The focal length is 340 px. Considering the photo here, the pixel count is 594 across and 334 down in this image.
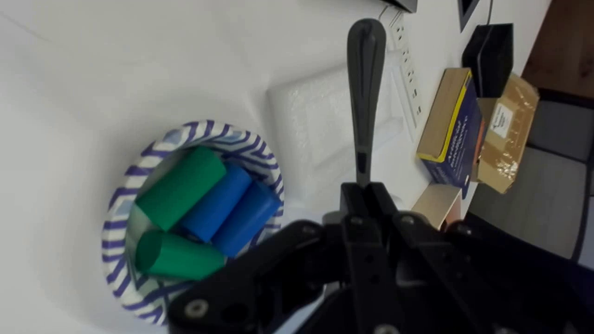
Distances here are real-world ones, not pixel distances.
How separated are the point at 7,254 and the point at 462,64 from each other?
2.710ft

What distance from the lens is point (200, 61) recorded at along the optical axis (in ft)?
0.874

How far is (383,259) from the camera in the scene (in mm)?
98

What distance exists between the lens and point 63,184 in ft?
0.683

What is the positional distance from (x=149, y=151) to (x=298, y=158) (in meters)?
0.155

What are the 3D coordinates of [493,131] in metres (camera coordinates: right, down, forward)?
(0.491, -0.092, 0.863)

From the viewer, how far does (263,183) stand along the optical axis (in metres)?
0.305

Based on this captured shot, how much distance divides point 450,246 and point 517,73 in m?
1.411

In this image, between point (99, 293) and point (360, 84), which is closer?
point (360, 84)

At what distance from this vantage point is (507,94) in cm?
88.3

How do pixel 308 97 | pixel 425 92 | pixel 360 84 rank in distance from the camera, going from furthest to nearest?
pixel 425 92 > pixel 308 97 > pixel 360 84

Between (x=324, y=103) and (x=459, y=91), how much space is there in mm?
408

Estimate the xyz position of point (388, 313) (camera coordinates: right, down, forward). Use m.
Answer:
(0.019, 0.032, 0.074)

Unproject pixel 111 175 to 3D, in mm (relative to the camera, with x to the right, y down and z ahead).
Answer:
(-126, 5, 228)

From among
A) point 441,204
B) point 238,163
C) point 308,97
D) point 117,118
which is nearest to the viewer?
point 117,118

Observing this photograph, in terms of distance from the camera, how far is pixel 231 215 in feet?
0.908

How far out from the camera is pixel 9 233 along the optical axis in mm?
192

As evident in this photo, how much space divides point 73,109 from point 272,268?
0.587 feet

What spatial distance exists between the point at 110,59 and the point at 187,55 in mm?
56

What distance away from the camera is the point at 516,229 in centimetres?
125.9

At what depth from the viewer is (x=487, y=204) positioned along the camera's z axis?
1.361 meters

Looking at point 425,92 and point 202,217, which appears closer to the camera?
point 202,217
